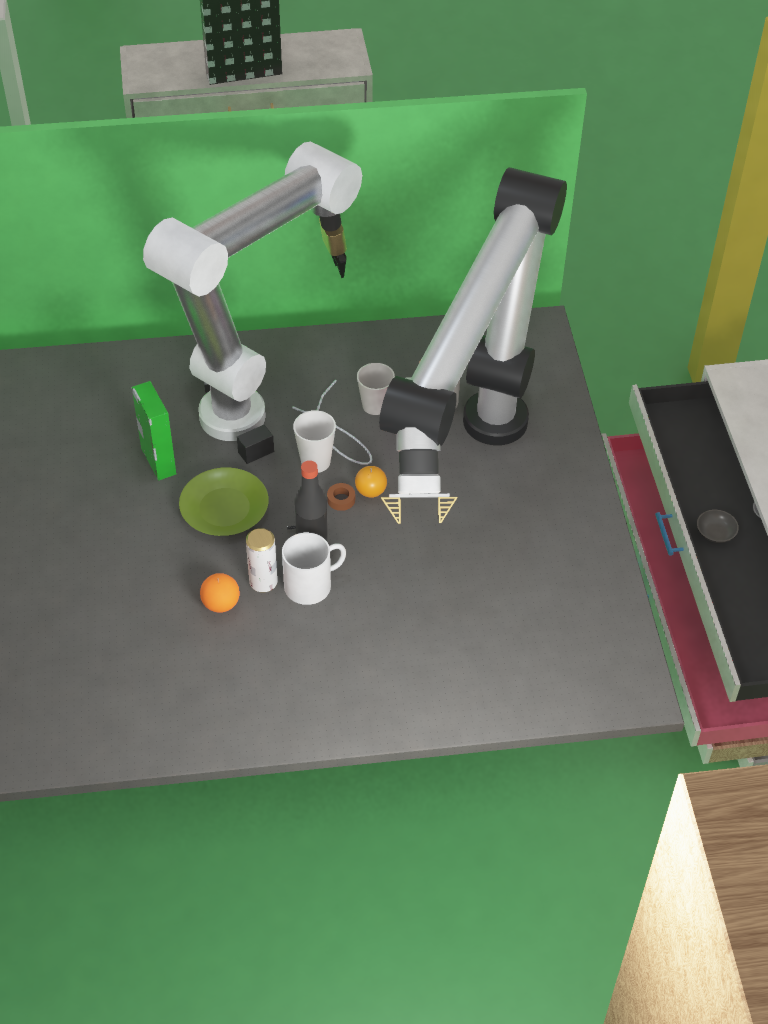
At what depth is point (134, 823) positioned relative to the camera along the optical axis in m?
3.439

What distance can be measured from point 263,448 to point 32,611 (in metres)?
0.568

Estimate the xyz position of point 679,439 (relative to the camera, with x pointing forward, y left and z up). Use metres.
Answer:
(3.715, -0.690, 0.169)

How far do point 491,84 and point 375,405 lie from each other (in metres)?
2.261

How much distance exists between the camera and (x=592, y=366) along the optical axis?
4345 millimetres

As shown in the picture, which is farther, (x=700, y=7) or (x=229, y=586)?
(x=700, y=7)

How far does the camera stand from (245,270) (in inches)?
134.29

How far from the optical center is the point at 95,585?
3001mm

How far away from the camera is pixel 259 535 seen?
2.911 meters

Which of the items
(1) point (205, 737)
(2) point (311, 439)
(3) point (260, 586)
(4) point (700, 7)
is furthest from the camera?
(4) point (700, 7)

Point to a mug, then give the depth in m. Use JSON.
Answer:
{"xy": [308, 567], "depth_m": 3.029}

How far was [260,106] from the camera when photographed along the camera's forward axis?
4.312 metres

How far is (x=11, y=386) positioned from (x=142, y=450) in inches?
13.47

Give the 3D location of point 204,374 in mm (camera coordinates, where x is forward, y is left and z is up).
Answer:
(3139, 354, 271)

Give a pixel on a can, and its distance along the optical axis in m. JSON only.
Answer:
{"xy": [261, 560], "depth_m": 2.915}

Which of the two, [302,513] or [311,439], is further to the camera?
[311,439]

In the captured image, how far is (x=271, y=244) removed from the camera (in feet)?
11.039

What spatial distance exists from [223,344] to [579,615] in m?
0.848

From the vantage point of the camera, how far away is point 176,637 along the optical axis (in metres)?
2.927
